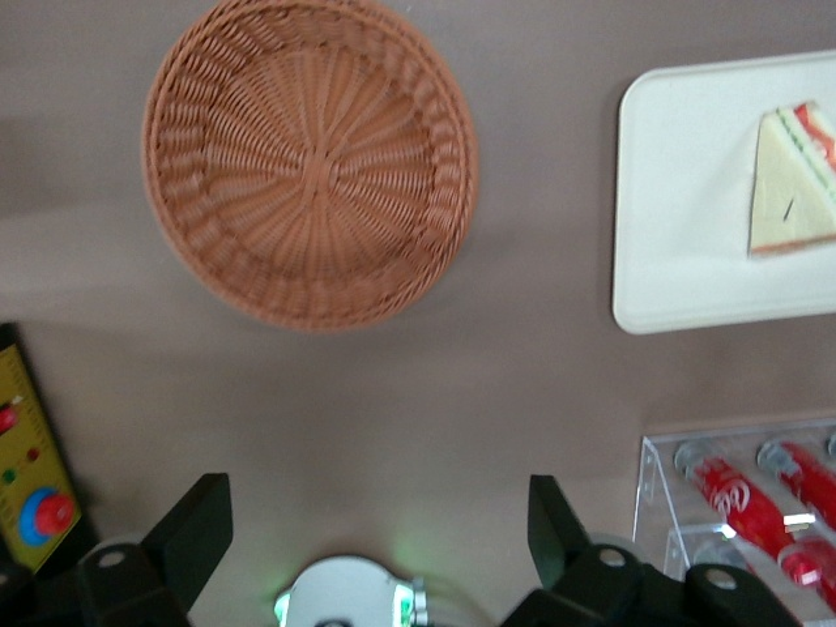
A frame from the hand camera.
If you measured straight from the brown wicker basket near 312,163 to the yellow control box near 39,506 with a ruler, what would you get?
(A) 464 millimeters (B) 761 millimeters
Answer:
(A) 464 millimeters
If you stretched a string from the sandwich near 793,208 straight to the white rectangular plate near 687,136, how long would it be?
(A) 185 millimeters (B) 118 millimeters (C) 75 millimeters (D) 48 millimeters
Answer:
(B) 118 millimeters
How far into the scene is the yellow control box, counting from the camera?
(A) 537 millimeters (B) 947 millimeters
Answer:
(A) 537 millimeters
